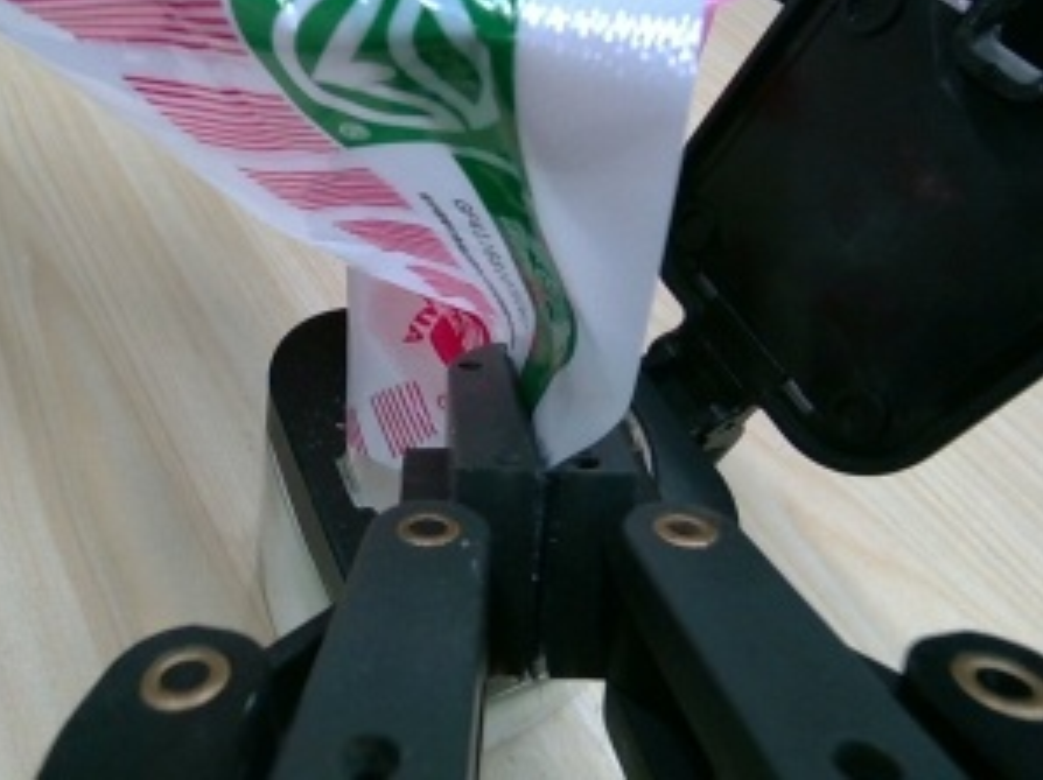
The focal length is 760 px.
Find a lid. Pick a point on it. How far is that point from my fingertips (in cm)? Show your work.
Where the fingertips would meet: at (506, 404), depth ≈ 11.2 cm
Lid: at (929, 229), depth ≈ 12.0 cm
Forward = object depth − fingertip depth = 12.0 − 11.2 = 0.8 cm
Right of the fingertips ≈ 6.7 cm
Down from the fingertips ≈ -2.7 cm
Total distance = √(forward² + right² + down²) = √(0.8² + 6.7² + (-2.7)²) = 7.3 cm
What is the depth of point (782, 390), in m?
0.142
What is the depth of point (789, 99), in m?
0.138
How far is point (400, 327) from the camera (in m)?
0.111
